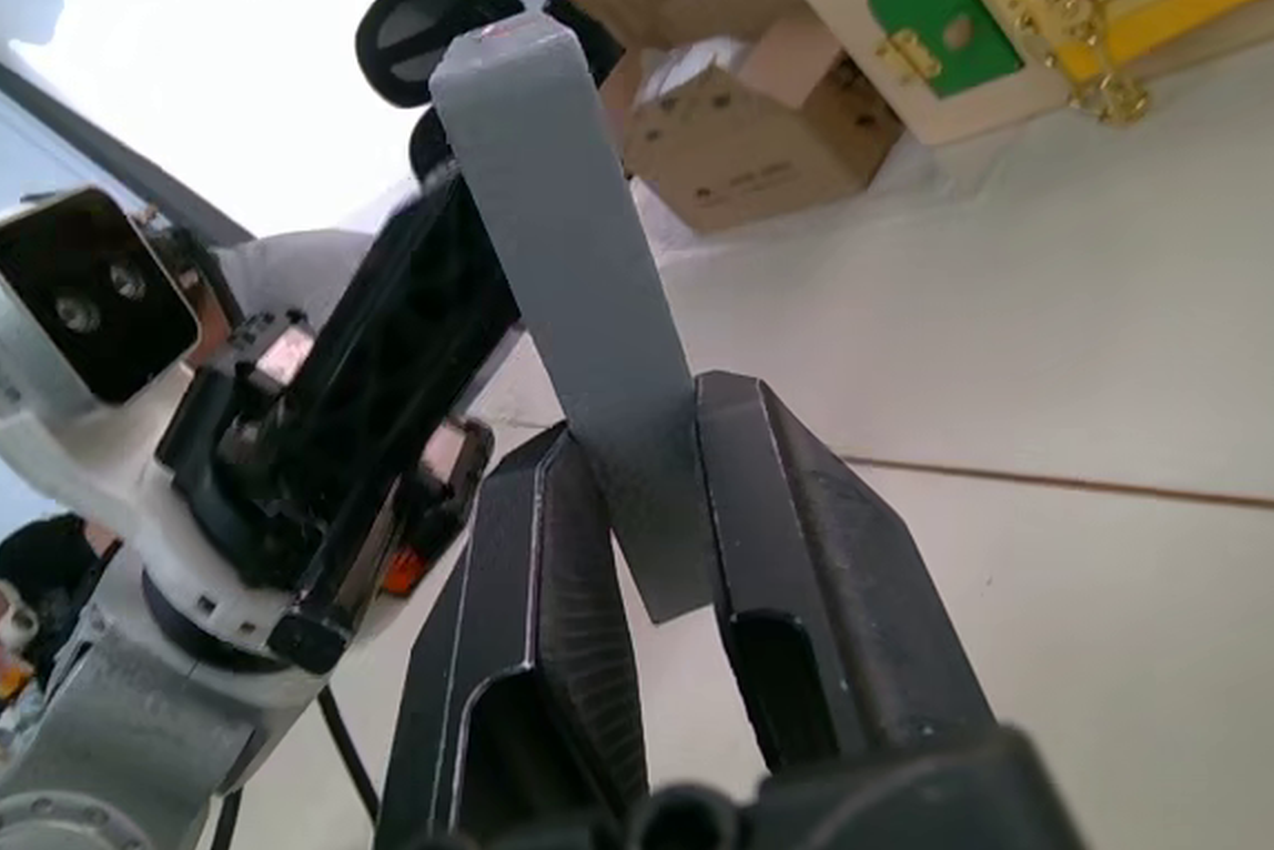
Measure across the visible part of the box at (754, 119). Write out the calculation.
Real span ≈ 11.1 cm
Edges: (730, 40), (783, 212)
Apparent span = sqrt((783 - 730)^2 + (212 - 40)^2) = 180 px
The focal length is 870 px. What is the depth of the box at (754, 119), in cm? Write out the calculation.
Distance = focal length * real span / apparent span = 870 * 11.1 / 180 = 53.6 cm
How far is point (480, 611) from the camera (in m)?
0.071
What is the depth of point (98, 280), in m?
0.163
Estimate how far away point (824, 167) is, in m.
0.499
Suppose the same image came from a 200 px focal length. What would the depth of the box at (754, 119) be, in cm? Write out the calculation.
Distance = focal length * real span / apparent span = 200 * 11.1 / 180 = 12.3 cm
